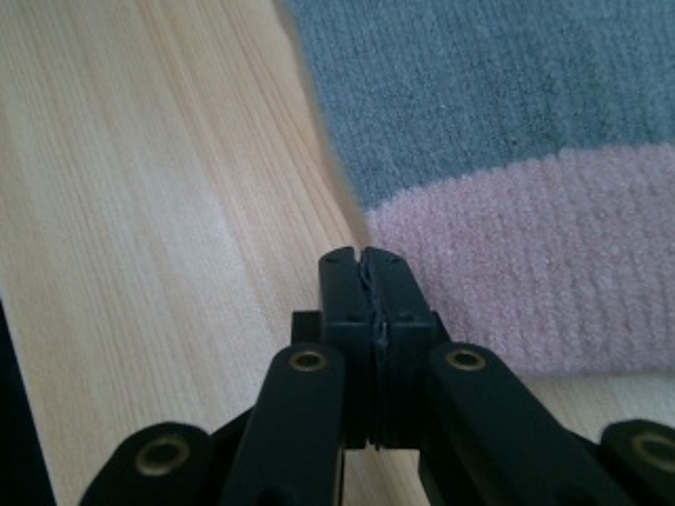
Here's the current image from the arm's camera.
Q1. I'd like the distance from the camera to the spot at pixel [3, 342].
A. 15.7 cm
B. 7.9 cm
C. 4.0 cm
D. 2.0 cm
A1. A

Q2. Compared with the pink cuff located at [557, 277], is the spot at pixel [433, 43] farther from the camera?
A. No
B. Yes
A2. B

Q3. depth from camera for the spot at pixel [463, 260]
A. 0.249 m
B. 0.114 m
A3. B

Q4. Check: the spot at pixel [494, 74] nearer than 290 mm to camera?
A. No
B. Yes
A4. B

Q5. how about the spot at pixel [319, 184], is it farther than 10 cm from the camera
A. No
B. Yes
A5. B

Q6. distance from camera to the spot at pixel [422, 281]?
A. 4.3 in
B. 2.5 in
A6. A

